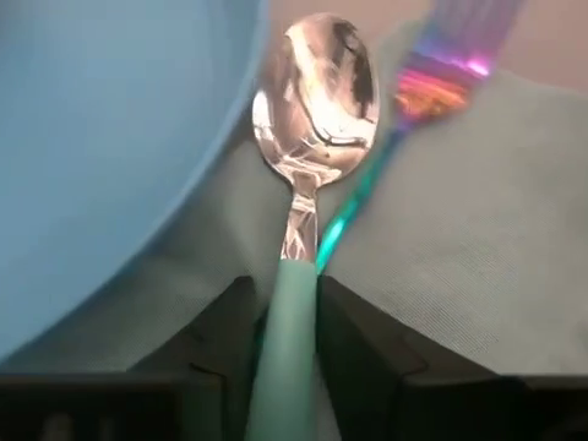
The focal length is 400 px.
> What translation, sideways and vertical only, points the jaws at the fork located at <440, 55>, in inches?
Aligning the claw with the fork located at <440, 55> in the end effector's frame takes 2.1 in right and 2.4 in up.
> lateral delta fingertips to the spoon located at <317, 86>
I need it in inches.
The left-right offset of the spoon located at <317, 86> with respect to the end effector is 0.4 in right.
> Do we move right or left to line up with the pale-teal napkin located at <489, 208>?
Compared with the jaws, the pale-teal napkin located at <489, 208> is off to the right.
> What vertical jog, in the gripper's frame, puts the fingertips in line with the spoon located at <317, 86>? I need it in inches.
The up/down move of the end effector in its own frame that lines it up with the spoon located at <317, 86> is 2.1 in up.
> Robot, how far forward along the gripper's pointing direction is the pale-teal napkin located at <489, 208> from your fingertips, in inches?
Along the tool axis, the pale-teal napkin located at <489, 208> sits beyond the tool tip by 0.6 in.
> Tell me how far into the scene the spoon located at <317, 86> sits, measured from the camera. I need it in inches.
Relative to the camera, the spoon located at <317, 86> sits at a depth of 4.6 in.
